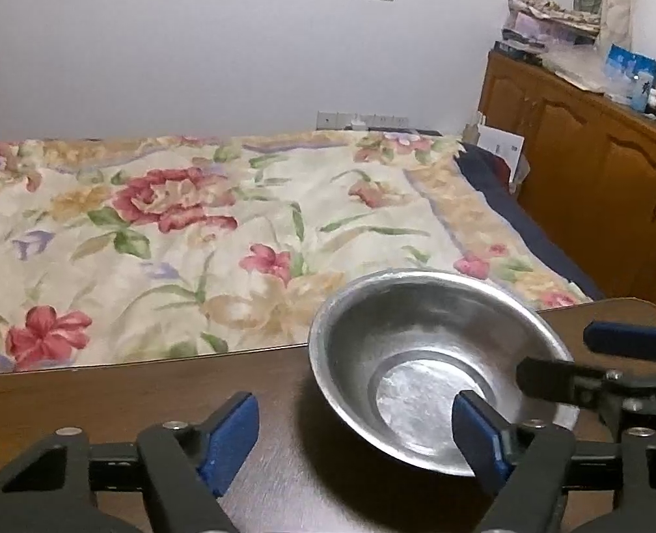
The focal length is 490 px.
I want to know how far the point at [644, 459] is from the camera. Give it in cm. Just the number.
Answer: 7.1
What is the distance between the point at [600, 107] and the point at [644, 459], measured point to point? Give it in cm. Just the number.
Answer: 159.6
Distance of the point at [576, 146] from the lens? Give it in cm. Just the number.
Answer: 145.9
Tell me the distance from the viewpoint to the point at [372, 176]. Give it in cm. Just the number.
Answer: 108.5
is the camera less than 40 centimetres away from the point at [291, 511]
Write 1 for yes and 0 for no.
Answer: 1
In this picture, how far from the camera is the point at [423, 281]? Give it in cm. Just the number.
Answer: 25.3
